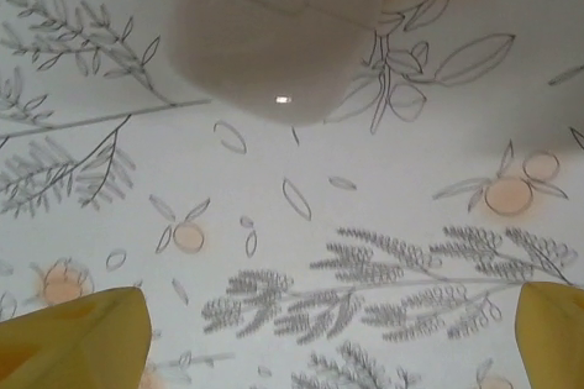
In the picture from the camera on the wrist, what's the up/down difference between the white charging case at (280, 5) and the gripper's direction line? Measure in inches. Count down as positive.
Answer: -2
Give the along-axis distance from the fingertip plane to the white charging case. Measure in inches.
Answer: 2
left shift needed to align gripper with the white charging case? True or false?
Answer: true
